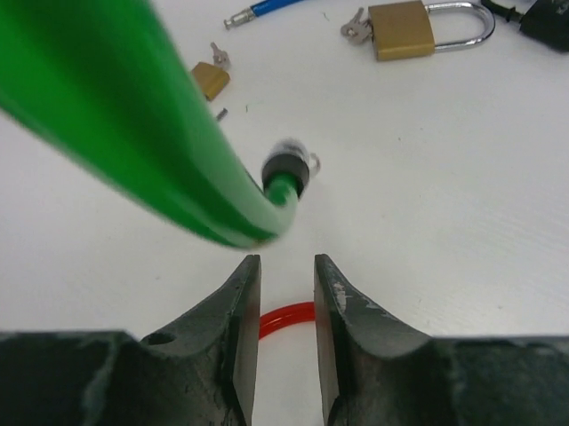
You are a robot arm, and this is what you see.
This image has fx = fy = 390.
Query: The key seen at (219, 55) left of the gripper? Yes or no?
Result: yes
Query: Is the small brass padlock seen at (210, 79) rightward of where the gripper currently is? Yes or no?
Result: no
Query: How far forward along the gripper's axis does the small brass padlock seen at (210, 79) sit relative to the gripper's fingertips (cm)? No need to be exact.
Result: 24
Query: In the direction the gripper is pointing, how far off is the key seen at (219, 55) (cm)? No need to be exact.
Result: 28
